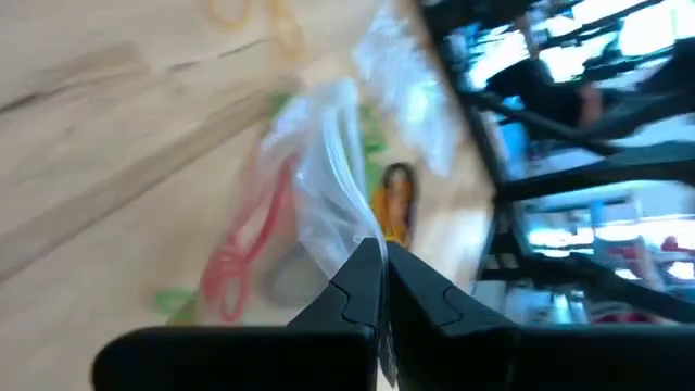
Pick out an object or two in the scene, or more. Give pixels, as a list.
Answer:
- clear bag (353,222)

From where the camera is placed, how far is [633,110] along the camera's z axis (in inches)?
7.64

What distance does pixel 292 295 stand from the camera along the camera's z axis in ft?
0.954

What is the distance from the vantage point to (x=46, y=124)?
0.616ft

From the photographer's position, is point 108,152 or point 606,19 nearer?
point 108,152

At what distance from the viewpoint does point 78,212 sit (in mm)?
191

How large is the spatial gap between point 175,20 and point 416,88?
0.364 m

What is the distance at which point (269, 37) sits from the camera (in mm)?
326

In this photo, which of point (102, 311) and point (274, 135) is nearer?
point (102, 311)

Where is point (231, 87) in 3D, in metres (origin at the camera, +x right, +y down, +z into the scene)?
(-0.095, -0.090, 0.284)

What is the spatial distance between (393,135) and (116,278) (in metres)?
0.349

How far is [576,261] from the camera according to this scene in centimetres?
78.1

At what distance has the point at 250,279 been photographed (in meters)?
0.264

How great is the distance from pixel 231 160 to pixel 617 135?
255mm

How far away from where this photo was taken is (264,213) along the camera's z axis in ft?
0.935

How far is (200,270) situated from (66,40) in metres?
0.158

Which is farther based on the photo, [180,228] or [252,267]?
[252,267]

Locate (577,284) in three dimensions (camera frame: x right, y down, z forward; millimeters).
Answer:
(508, 191, 780)
